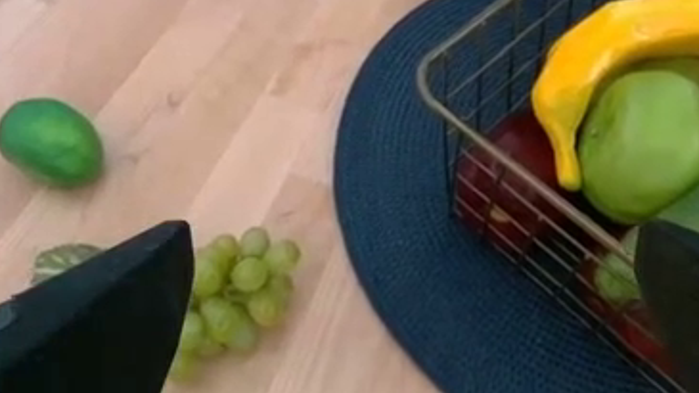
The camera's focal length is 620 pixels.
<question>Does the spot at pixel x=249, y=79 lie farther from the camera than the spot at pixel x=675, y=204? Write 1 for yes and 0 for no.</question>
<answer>1</answer>
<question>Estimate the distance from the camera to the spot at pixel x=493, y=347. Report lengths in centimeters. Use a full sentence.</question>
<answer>The spot at pixel x=493, y=347 is at a depth of 34 cm.</answer>
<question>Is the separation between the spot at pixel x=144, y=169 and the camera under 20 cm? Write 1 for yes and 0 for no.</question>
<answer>0</answer>
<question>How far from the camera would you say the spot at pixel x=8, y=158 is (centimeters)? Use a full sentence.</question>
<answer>Along the camera's viewing axis, the spot at pixel x=8, y=158 is 37 cm out.</answer>
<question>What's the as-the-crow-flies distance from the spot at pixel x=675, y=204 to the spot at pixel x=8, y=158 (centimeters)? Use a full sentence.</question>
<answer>The straight-line distance between the spot at pixel x=675, y=204 and the spot at pixel x=8, y=158 is 36 cm.</answer>
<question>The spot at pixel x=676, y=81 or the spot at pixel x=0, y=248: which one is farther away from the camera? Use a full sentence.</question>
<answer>Between the spot at pixel x=0, y=248 and the spot at pixel x=676, y=81, the one that lies farther from the camera is the spot at pixel x=0, y=248.</answer>
